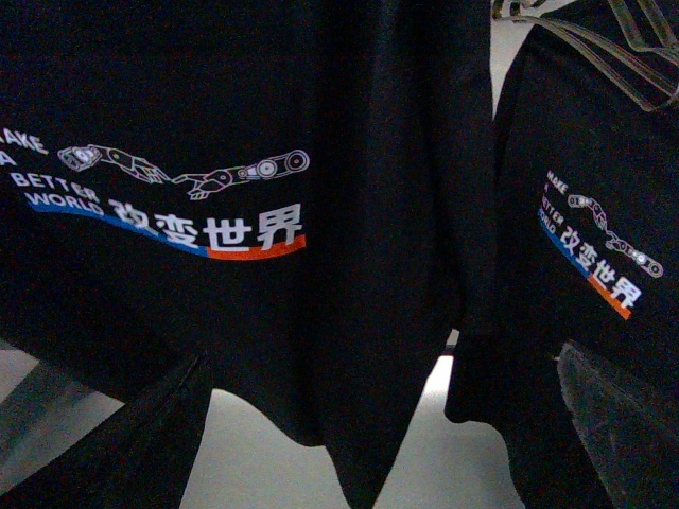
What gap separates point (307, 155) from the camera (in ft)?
0.835

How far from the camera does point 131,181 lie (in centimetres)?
29.3

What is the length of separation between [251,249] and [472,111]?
0.180 m

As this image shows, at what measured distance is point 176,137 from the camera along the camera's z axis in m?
0.260

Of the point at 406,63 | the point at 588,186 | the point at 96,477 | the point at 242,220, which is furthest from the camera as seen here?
the point at 588,186

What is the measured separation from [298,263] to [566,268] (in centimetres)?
38.4

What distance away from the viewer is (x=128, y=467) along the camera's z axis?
0.068 metres

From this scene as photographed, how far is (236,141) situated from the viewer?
0.833ft

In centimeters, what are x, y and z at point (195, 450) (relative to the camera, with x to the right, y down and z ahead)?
(-3.2, 4.2, 9.2)

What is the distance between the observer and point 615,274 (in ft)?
1.501

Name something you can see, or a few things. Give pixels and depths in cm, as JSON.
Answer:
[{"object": "clothes", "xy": [181, 203], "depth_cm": 29.4}]

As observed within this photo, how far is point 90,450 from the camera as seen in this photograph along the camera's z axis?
0.068 m

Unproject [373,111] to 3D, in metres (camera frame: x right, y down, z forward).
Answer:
(0.017, -0.073, 0.208)

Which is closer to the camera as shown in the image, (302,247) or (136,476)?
(136,476)

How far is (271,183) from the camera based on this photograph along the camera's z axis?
27.3 cm

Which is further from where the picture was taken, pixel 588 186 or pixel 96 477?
pixel 588 186

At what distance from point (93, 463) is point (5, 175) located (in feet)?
1.215

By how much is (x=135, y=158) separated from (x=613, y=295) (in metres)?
0.494
